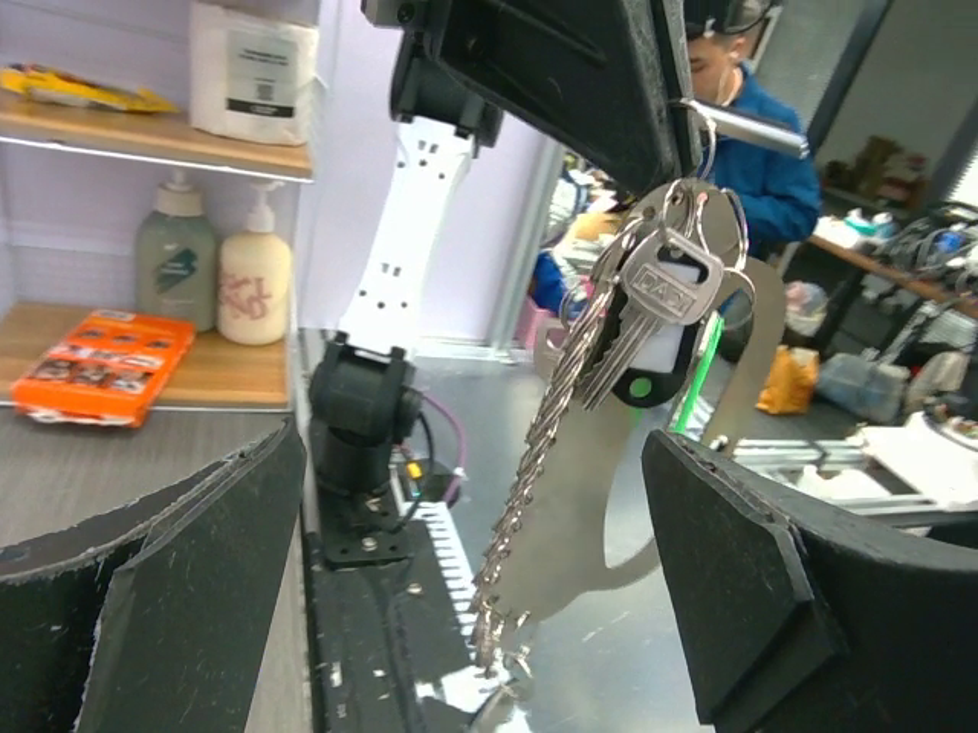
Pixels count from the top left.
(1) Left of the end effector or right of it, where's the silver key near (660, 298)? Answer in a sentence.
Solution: Relative to the end effector, the silver key near (660, 298) falls on the right.
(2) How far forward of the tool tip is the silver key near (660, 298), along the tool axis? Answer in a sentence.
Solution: The approach-axis offset between the TCP and the silver key near (660, 298) is 4 centimeters.
